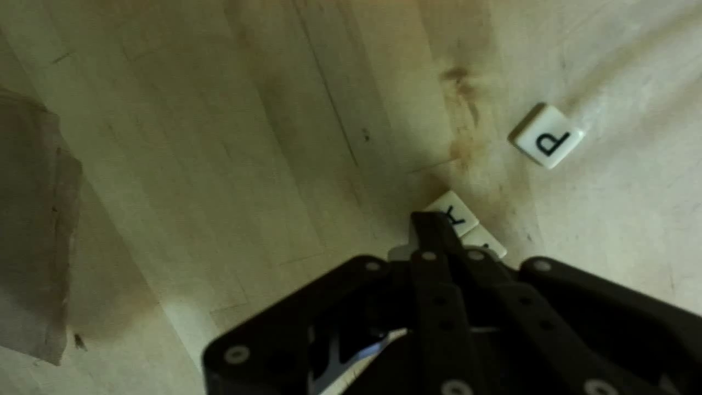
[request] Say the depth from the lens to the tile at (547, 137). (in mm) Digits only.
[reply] 154
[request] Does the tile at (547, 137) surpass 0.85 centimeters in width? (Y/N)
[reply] Y
